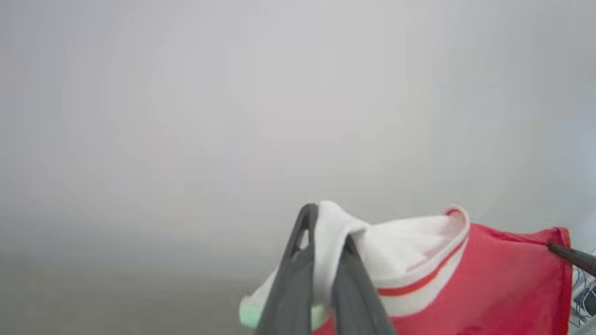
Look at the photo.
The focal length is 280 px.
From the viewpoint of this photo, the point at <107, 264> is three hundred eleven millimetres away.
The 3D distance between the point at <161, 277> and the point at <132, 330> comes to sixty-five millimetres.
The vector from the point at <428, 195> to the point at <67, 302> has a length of five hundred seventy-six millimetres.
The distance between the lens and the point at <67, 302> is two hundred sixty-two millimetres.
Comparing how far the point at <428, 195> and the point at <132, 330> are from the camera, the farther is the point at <428, 195>.
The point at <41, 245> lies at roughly three hundred four millimetres from the camera.
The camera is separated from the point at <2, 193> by three hundred ninety-seven millimetres.
